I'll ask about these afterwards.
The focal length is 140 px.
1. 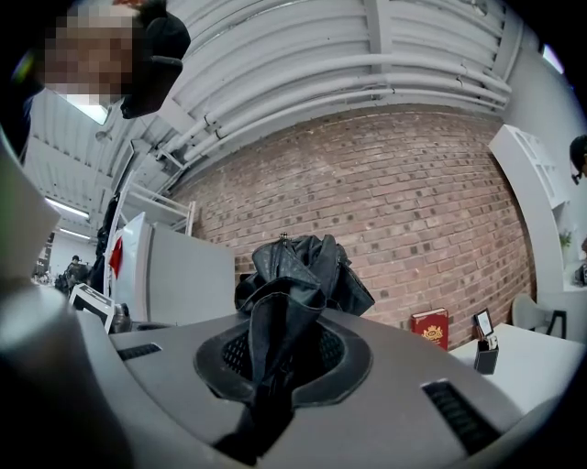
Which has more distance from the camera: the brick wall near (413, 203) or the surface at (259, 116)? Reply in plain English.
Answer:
The surface at (259, 116) sits farther back.
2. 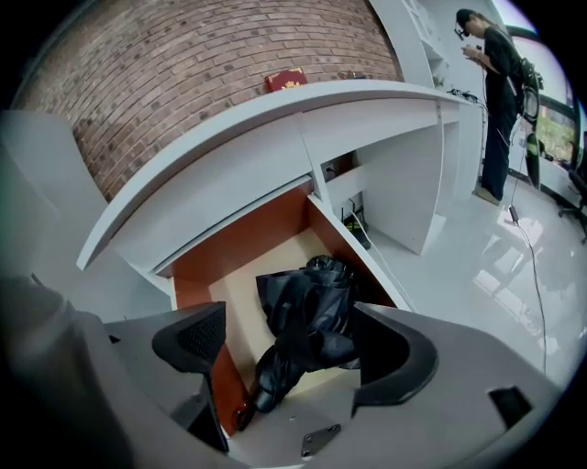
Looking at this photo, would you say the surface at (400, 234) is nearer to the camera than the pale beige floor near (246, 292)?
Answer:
nope
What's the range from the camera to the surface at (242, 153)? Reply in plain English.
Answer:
I'd say 0.139 m.
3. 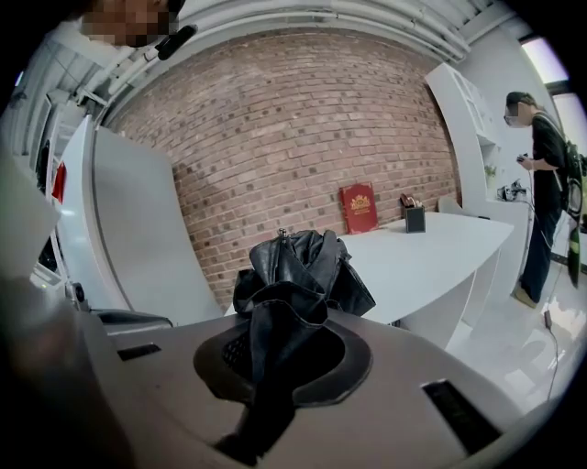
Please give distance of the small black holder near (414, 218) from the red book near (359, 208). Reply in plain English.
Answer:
Approximately 0.291 m.
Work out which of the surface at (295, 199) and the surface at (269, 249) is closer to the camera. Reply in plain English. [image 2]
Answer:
I'd say the surface at (295, 199).
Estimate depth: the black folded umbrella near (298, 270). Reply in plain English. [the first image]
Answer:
Roughly 0.096 m.
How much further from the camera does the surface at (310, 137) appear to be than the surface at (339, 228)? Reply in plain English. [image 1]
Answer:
0.221 m.
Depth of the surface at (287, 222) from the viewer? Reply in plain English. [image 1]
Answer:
Its depth is about 0.823 m.
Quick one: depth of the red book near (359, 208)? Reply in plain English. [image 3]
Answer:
I'd say 0.720 m.
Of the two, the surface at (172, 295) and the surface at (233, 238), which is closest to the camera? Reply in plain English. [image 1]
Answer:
The surface at (172, 295) is closer.
